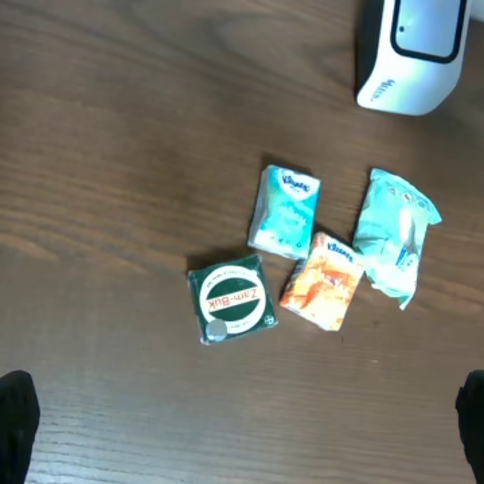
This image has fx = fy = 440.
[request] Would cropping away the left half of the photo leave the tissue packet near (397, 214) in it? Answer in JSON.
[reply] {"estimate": "yes"}
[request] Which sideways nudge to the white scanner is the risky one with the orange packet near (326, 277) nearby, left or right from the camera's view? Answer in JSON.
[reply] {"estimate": "left"}
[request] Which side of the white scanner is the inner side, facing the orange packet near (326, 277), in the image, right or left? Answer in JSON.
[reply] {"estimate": "left"}
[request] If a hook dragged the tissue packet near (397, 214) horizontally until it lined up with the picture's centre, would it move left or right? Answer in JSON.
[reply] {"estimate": "left"}
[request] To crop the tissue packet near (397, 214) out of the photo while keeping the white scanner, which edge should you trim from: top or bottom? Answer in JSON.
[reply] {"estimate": "bottom"}
